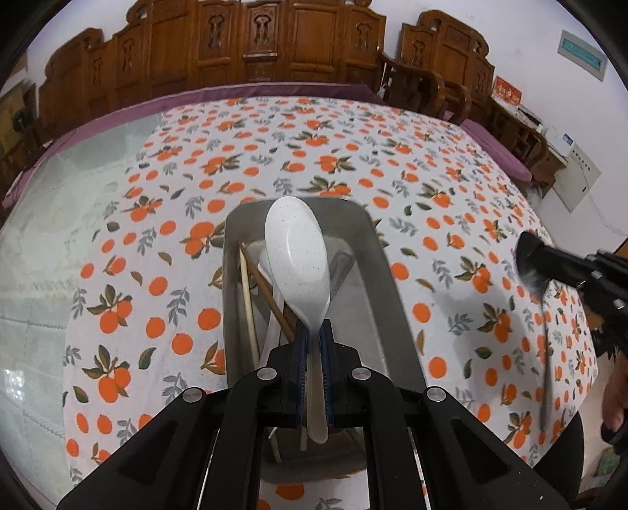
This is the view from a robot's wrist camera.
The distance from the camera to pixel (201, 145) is 0.333 meters.
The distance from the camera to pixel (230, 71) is 0.803 meters.
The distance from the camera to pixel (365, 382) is 0.072 meters.
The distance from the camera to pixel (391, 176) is 0.333 meters.
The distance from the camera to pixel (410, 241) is 0.267 meters.
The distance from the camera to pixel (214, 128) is 0.368 meters.
